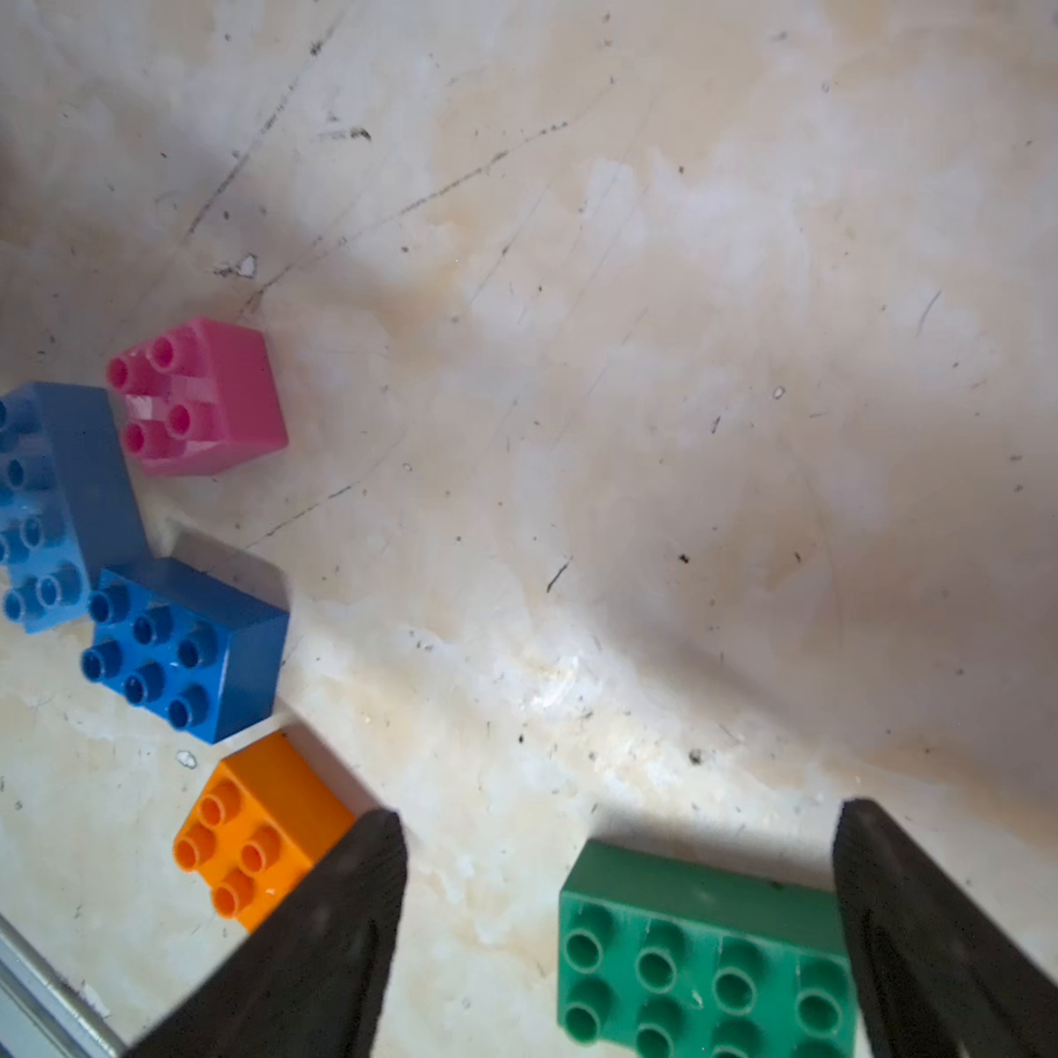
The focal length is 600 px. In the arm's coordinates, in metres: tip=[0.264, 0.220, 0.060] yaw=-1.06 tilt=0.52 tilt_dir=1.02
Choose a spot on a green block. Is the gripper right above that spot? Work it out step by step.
Green block: at (704, 960)
Where the gripper would land: (669, 742)
Offset right in the picture ≈ 0.010 m
Offset up in the picture ≈ -0.037 m
Picture right, in the arm's axes = (cos(yaw), sin(yaw)) = (cos(-1.06), sin(-1.06)) = (0.489, -0.872)
Picture up, in the arm's axes = (-sin(yaw), cos(yaw)) = (0.872, 0.489)
Move = offset right × picture right + offset up × picture up = 0.010 × (0.489, -0.872) + (-0.037) × (0.872, 0.489) = (-0.027, -0.027) m
Goal = tip + move = (0.264, 0.220) + (-0.027, -0.027) = (0.237, 0.193) m
Distance to move = √((-0.027)² + (-0.027)²) = 0.038 m
Lined up (within 0.02 m)? 0.038 ≥ 0.02, so no
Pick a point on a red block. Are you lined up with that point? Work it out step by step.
Red block: at (191, 380)
Where the gripper would land: (669, 742)
Offset right in the picture ≈ -0.124 m
Offset up in the picture ≈ 0.083 m
Picture right, in the arm's axes = (cos(yaw), sin(yaw)) = (cos(-1.06), sin(-1.06)) = (0.489, -0.872)
Picture up, in the arm's axes = (-sin(yaw), cos(yaw)) = (0.872, 0.489)
Move = offset right × picture right + offset up × picture up = -0.124 × (0.489, -0.872) + 0.083 × (0.872, 0.489) = (0.012, 0.149) m
Goal = tip + move = (0.264, 0.220) + (0.012, 0.149) = (0.276, 0.369) m
Distance to move = √(0.012² + 0.149²) = 0.149 m
Lined up (within 0.02 m)? 0.149 ≥ 0.02, so no
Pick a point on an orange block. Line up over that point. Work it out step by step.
Orange block: at (268, 821)
Where the gripper would land: (669, 742)
Offset right in the picture ≈ -0.105 m
Offset up in the picture ≈ -0.025 m
Picture right, in the arm's axes = (cos(yaw), sin(yaw)) = (cos(-1.06), sin(-1.06)) = (0.489, -0.872)
Picture up, in the arm's axes = (-sin(yaw), cos(yaw)) = (0.872, 0.489)
Move = offset right × picture right + offset up × picture up = -0.105 × (0.489, -0.872) + (-0.025) × (0.872, 0.489) = (-0.073, 0.079) m
Goal = tip + move = (0.264, 0.220) + (-0.073, 0.079) = (0.191, 0.299) m
Distance to move = √((-0.073)² + 0.079²) = 0.108 m
Lined up to begin with (within 0.02 m)? 0.108 ≥ 0.02, so no
